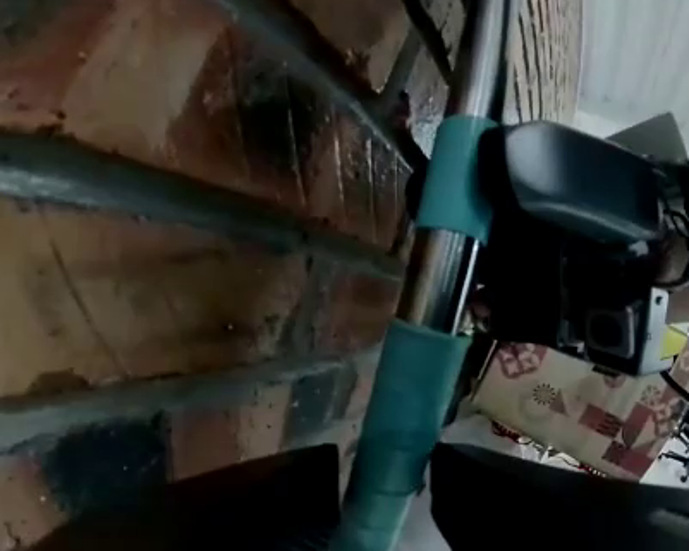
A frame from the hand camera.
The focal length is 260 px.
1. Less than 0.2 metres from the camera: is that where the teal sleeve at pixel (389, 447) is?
Yes.
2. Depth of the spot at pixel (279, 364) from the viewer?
Somewhere near 0.109 metres.
